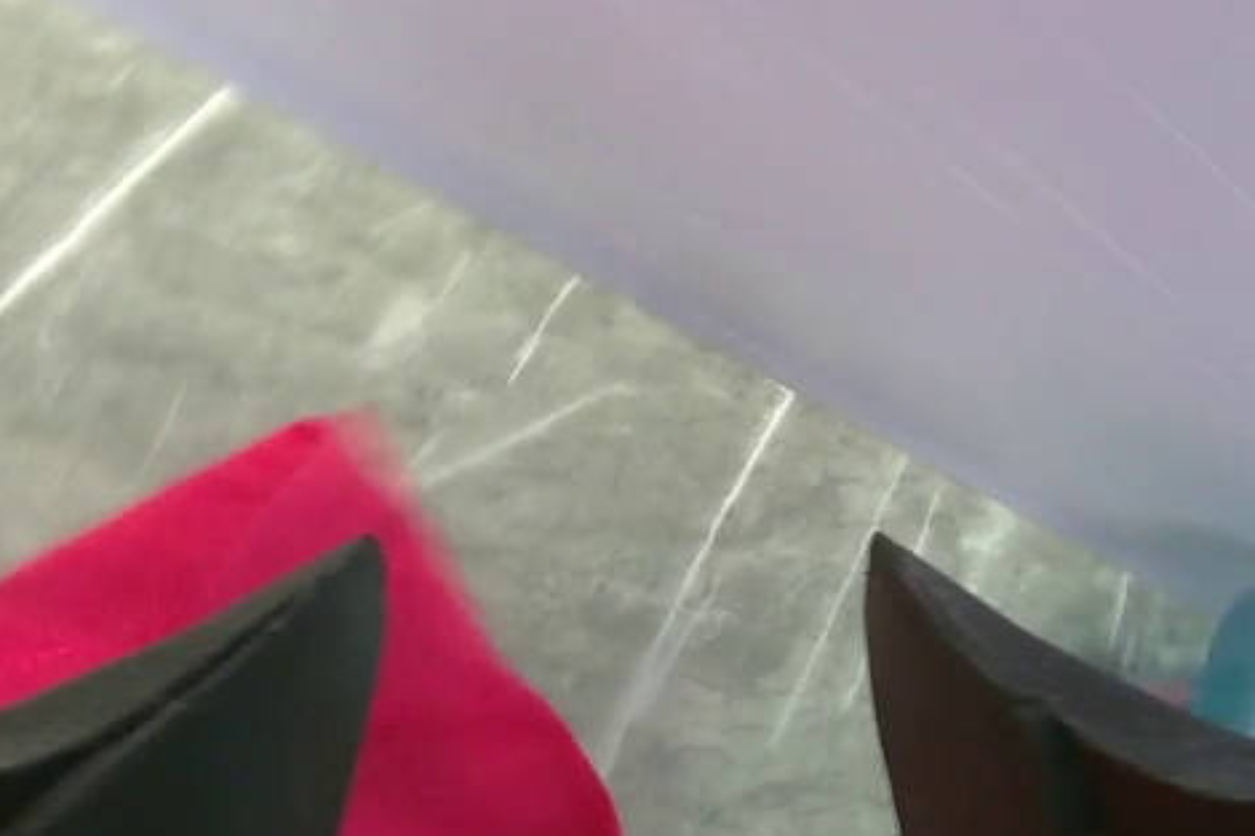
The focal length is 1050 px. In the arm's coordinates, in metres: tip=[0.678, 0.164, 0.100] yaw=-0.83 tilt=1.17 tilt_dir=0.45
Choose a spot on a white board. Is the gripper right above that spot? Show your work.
White board: at (1053, 134)
Spot straight below the gripper: (418, 592)
Gap right in the image ≈ 0.064 m
Gap up in the image ≈ 0.073 m
Image right, in the arm's axes = (cos(yaw), sin(yaw)) = (cos(-0.83), sin(-0.83)) = (0.675, -0.738)
Image up, in the arm's axes = (-sin(yaw), cos(yaw)) = (0.738, 0.675)
Move = gap right · image right + gap up · image up = 0.064 · (0.675, -0.738) + 0.073 · (0.738, 0.675) = (0.097, 0.002) m
New position = tip + move = (0.678, 0.164) + (0.097, 0.002) = (0.775, 0.166) m
Distance to move = √(0.097² + 0.002²) = 0.097 m
Lined up (within 0.02 m)? 0.097 ≥ 0.02, so no
